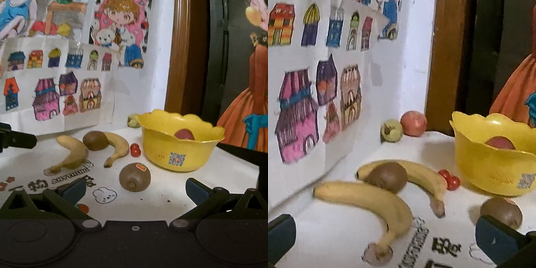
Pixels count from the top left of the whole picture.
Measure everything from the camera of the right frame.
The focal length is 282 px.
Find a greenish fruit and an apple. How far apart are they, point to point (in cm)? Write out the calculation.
Greenish fruit: pixel (392, 130), depth ≈ 63.2 cm
Apple: pixel (414, 123), depth ≈ 68.3 cm
Gap in the image plane ≈ 5.9 cm
Depth gap = 68.3 − 63.2 = 5.1 cm
Straight-line distance = √(gap in the image plane² + depth gap²) = √(5.9² + 5.1²) = 7.8 cm
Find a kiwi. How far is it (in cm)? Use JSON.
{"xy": [387, 176], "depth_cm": 41.4}
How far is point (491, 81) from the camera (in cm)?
91.3
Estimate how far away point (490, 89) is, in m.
0.923
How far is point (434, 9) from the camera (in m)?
0.650
